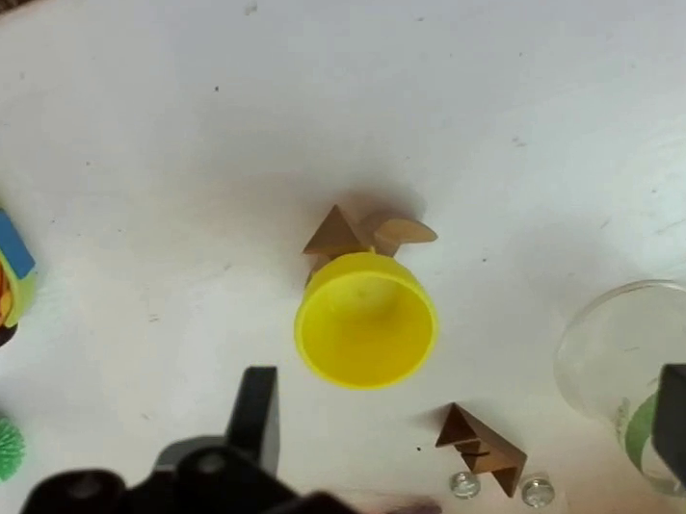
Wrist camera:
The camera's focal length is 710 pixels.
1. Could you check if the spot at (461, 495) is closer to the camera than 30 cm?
no
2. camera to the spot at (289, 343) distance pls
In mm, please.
383 mm from the camera.
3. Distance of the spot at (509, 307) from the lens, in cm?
Close to 37.9 cm.
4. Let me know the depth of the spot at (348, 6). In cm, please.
30.9 cm from the camera.
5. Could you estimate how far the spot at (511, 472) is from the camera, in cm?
The camera is 41.1 cm from the spot at (511, 472).
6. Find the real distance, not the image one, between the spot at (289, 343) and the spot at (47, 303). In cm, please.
They're about 12.8 cm apart.
